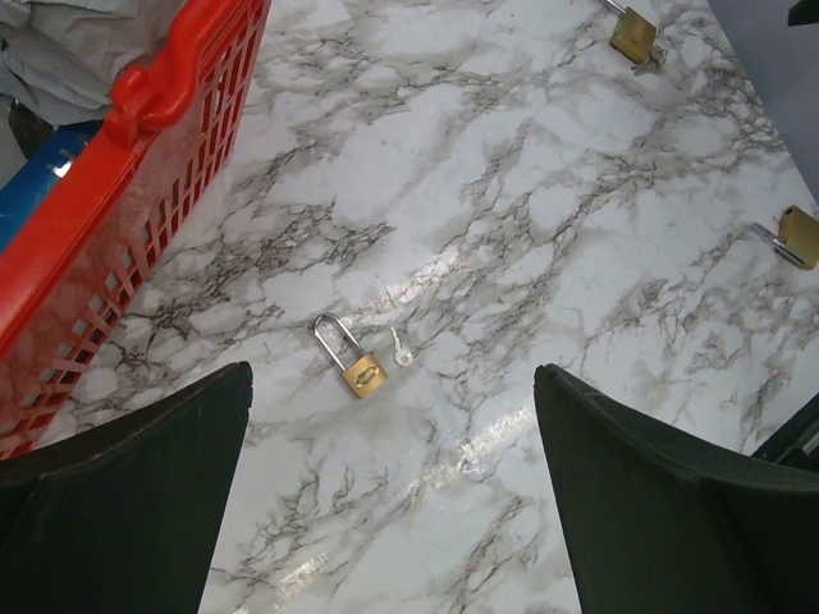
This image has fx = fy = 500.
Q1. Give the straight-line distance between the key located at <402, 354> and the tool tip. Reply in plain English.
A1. 276 millimetres, roughly.

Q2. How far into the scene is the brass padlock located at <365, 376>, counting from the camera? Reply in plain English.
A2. Its depth is about 401 millimetres.

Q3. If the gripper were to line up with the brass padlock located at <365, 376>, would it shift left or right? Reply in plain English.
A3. Should be left.

